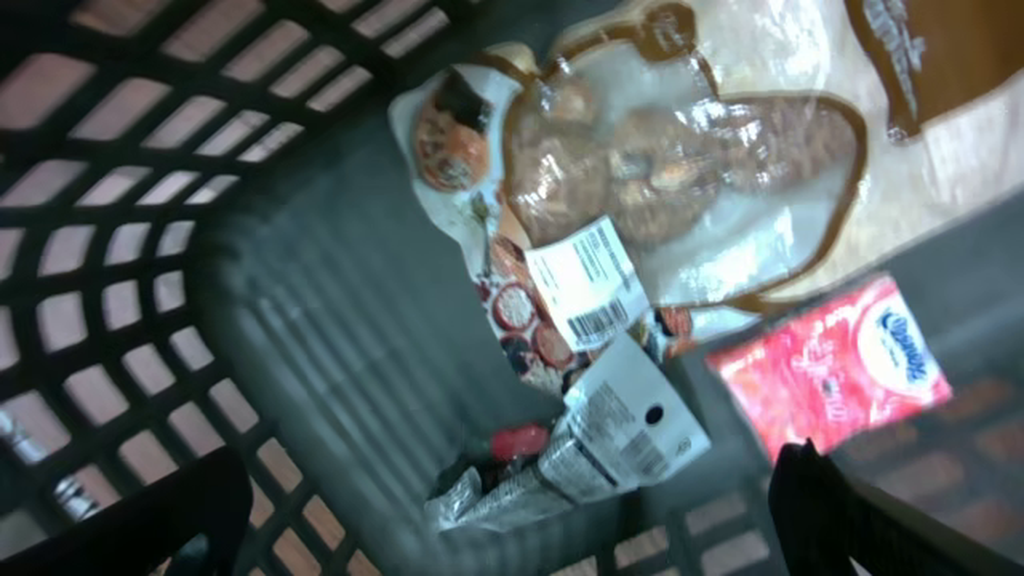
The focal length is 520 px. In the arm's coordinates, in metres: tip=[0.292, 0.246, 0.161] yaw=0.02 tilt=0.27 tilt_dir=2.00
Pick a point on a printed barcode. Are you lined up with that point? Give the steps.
Printed barcode: at (642, 456)
Spot straight below the gripper: (543, 309)
Offset right in the image ≈ 0.046 m
Offset up in the image ≈ -0.069 m
Image right, in the arm's axes = (cos(yaw), sin(yaw)) = (cos(0.02), sin(0.02)) = (1.000, 0.020)
Image up, in the arm's axes = (-sin(yaw), cos(yaw)) = (-0.020, 1.000)
Move = offset right × image right + offset up × image up = 0.046 × (1.000, 0.020) + (-0.069) × (-0.020, 1.000) = (0.047, -0.068) m
Target = tip + move = (0.292, 0.246) + (0.047, -0.068) = (0.339, 0.178) m
Distance to move = √(0.047² + (-0.068)²) = 0.083 m
Lined up (within 0.02 m)? 0.083 ≥ 0.02, so no
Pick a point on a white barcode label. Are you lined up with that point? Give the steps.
White barcode label: at (581, 269)
Spot straight below the gripper: (543, 309)
Offset right in the image ≈ 0.014 m
Offset up in the image ≈ 0.017 m
Image right, in the arm's axes = (cos(yaw), sin(yaw)) = (cos(0.02), sin(0.02)) = (1.000, 0.020)
Image up, in the arm's axes = (-sin(yaw), cos(yaw)) = (-0.020, 1.000)
Move = offset right × image right + offset up × image up = 0.014 × (1.000, 0.020) + 0.017 × (-0.020, 1.000) = (0.014, 0.017) m
Target = tip + move = (0.292, 0.246) + (0.014, 0.017) = (0.306, 0.263) m
Distance to move = √(0.014² + 0.017²) = 0.022 m
Lined up (within 0.02 m)? 0.022 ≥ 0.02, so no
